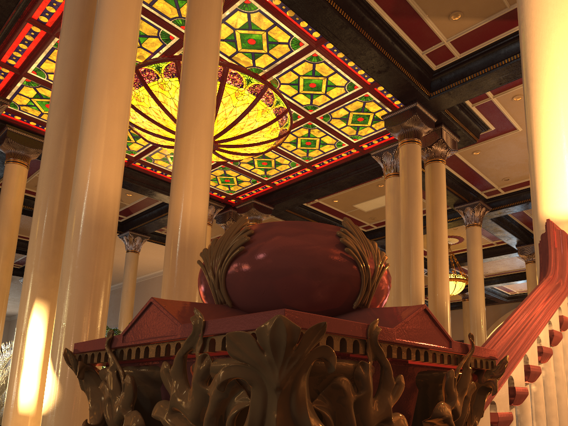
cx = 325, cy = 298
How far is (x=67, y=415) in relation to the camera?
3.30 metres

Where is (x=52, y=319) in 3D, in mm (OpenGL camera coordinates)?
(-2268, -171, -4062)

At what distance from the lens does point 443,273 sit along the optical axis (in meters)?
7.85

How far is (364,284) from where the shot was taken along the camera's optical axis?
64 centimetres

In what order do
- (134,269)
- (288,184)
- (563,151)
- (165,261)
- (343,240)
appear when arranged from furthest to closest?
(134,269) → (288,184) → (165,261) → (563,151) → (343,240)

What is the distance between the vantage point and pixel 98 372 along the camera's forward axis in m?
0.69

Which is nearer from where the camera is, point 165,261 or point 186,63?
point 165,261

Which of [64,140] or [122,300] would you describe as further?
[122,300]

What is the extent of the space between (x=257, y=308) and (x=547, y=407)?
1.36 metres

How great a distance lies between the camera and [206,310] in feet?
1.96

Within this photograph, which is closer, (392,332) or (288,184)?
(392,332)

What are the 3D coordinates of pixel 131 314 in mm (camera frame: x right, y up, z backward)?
(-5235, -436, -13246)

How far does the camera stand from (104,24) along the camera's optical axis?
154 inches

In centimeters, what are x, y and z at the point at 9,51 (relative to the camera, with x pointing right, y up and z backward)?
(-451, 353, -687)

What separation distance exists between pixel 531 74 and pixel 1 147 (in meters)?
9.16

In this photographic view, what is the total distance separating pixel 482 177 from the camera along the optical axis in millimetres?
10724

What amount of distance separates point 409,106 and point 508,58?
1535 mm

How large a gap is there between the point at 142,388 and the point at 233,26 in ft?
22.8

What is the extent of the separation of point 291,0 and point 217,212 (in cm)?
643

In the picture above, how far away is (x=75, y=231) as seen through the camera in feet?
11.7

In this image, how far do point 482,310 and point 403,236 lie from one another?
4409mm

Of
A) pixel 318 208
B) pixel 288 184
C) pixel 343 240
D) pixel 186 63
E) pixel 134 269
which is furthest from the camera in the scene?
pixel 134 269

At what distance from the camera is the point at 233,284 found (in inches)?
24.9
